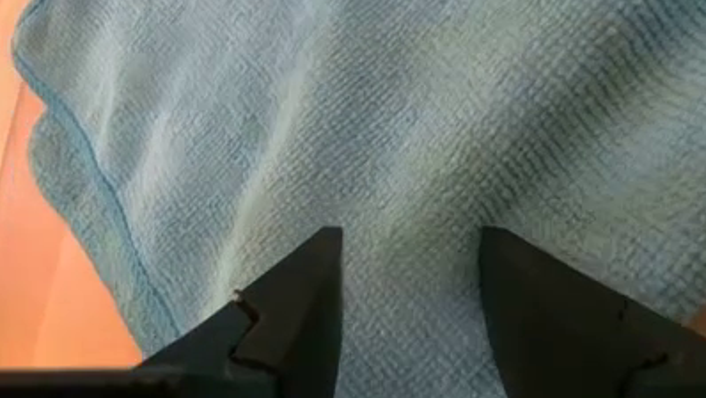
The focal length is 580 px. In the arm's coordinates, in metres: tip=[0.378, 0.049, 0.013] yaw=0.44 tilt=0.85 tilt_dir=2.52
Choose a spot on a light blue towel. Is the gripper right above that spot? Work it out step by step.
Light blue towel: pixel (408, 32)
Going straight down, the gripper lands at: (416, 252)
Offset right in the picture ≈ 0.000 m
Offset up in the picture ≈ 0.047 m
Picture right, in the arm's axes = (cos(yaw), sin(yaw)) = (cos(0.44), sin(0.44)) = (0.905, 0.426)
Picture up, in the arm's axes = (-sin(yaw), cos(yaw)) = (-0.426, 0.905)
Move = offset right × picture right + offset up × picture up = 0.000 × (0.905, 0.426) + 0.047 × (-0.426, 0.905) = (-0.020, 0.043) m
Target = tip + move = (0.378, 0.049) + (-0.020, 0.043) = (0.358, 0.092) m
Length of the move = √((-0.020)² + 0.043²) = 0.047 m
Lined up (within 0.02 m)? 0.047 ≥ 0.02, so no
